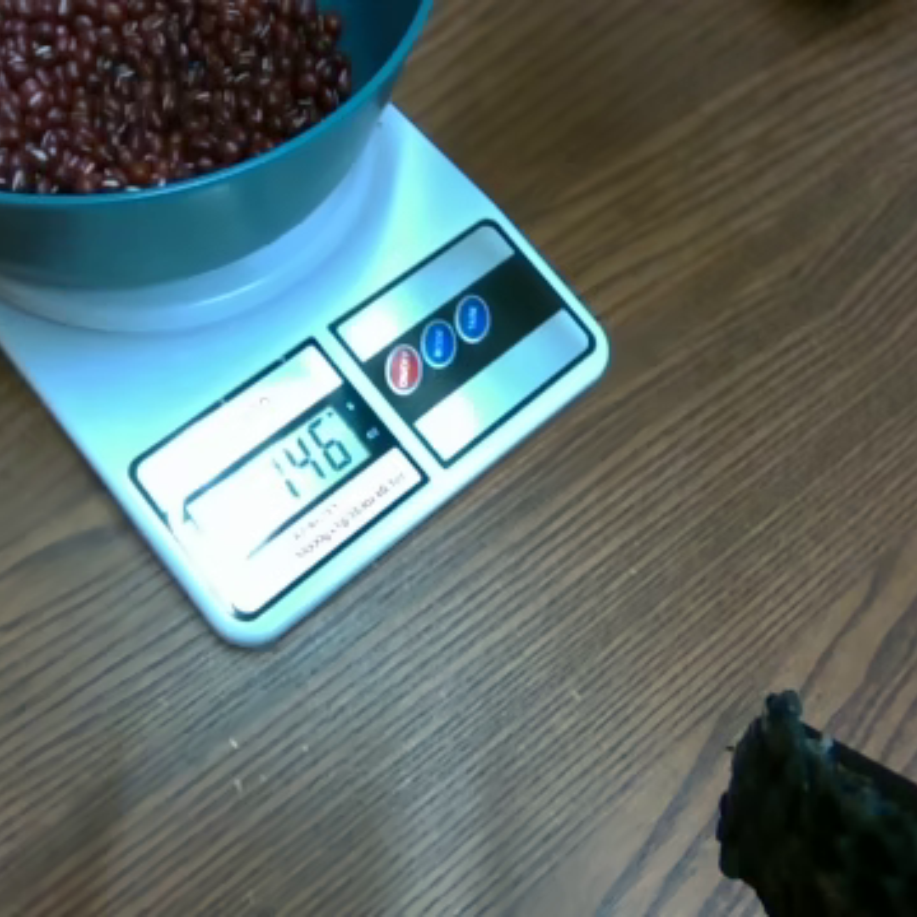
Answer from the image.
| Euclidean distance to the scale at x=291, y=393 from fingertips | 158 millimetres |
